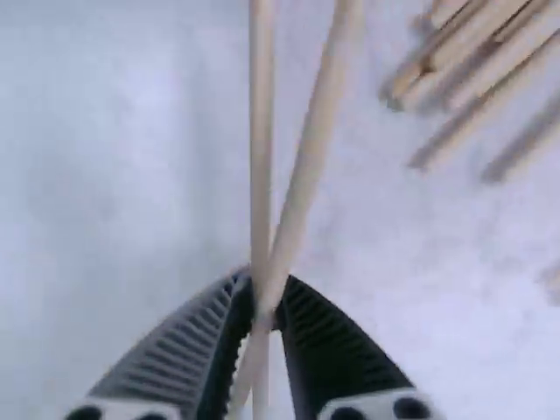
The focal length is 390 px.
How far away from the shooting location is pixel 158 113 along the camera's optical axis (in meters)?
0.151

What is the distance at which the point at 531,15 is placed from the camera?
4.74 inches

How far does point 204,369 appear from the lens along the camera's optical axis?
0.089 meters

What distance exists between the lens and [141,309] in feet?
0.570

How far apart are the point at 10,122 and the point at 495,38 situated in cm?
18.3

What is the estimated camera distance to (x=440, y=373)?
0.156 m

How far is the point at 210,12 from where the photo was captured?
139 mm

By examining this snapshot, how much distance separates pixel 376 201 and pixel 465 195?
3.0 cm

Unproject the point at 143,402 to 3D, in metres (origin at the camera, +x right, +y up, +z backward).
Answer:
(-0.027, -0.037, -0.078)

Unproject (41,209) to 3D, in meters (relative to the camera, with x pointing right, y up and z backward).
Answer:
(-0.102, 0.001, -0.170)

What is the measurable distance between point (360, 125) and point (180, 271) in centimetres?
9.3

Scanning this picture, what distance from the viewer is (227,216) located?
0.513 ft

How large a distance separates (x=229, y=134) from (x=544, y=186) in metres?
0.111

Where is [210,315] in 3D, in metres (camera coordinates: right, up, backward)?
(-0.019, -0.028, -0.108)

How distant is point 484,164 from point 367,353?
3.19 inches

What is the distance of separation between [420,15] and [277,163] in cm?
6.7

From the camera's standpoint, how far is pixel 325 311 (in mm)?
111

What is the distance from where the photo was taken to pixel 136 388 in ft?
0.269
